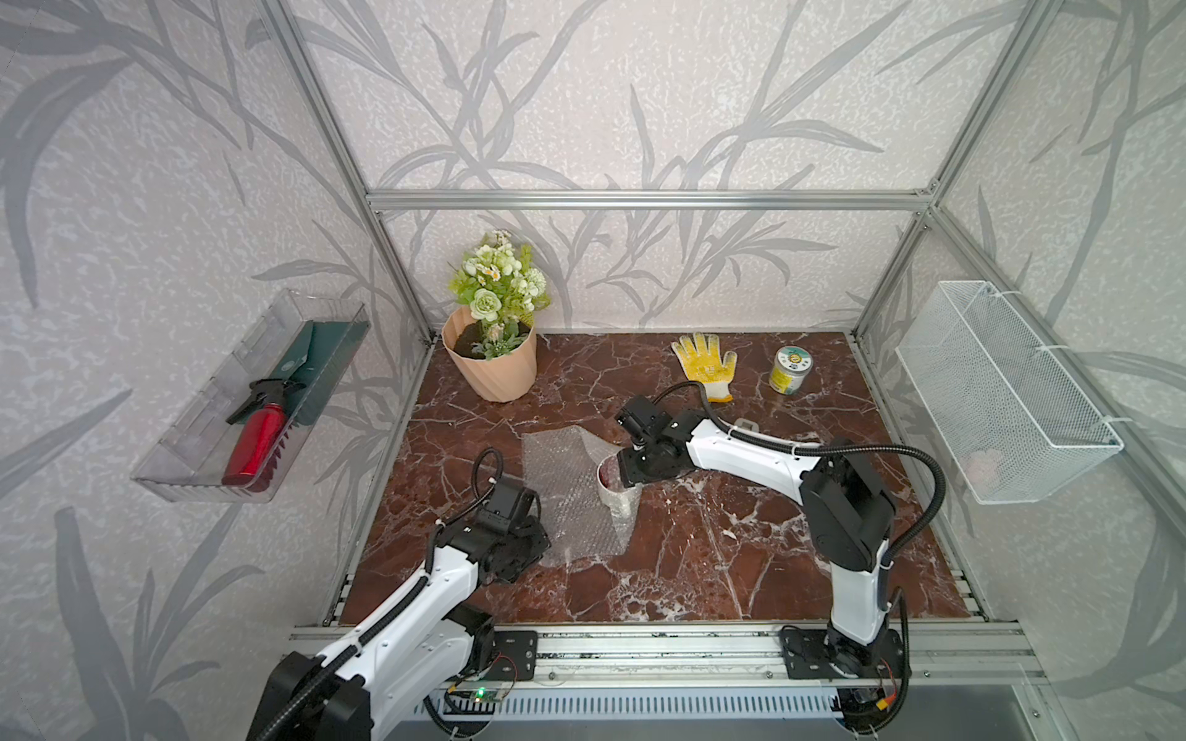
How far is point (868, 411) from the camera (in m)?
1.071
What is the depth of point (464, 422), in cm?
105.3
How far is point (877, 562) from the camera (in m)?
0.548
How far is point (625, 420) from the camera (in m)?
0.739
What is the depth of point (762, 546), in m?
0.872
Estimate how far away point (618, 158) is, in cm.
91.3
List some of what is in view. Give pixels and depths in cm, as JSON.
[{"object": "aluminium cage frame", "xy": [380, 203], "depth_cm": 94.9}, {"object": "red spray bottle", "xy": [249, 463], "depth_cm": 57.3}, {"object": "dark green trowel", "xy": [313, 359], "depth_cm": 74.6}, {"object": "green white artificial flowers", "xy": [497, 279], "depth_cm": 91.7}, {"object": "beige ribbed flower pot", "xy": [507, 379], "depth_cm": 98.3}]
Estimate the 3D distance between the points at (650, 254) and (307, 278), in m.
0.699
